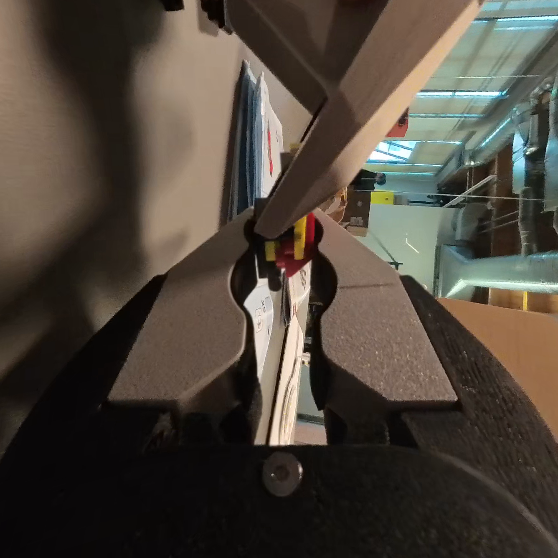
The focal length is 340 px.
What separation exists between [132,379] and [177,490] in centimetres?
2.6

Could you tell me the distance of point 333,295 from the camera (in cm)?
9.2

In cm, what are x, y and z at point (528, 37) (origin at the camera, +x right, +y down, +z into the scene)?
(292.7, -283.2, 356.8)

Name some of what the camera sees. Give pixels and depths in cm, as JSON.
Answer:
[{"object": "model", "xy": [294, 244], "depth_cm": 10.7}]

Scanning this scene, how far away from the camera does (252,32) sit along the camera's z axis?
10.5 cm

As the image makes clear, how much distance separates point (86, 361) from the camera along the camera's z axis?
0.246 ft

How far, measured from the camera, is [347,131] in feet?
0.223

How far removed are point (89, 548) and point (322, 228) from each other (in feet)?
0.306

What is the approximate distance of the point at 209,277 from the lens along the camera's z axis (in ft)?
0.314

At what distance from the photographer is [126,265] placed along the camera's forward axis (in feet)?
0.361

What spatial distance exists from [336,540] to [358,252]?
72mm

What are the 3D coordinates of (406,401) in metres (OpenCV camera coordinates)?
(0.024, 0.023, 0.067)

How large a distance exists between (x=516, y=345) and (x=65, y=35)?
527mm

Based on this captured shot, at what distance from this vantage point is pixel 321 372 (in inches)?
2.96

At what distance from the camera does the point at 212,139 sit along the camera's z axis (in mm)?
155
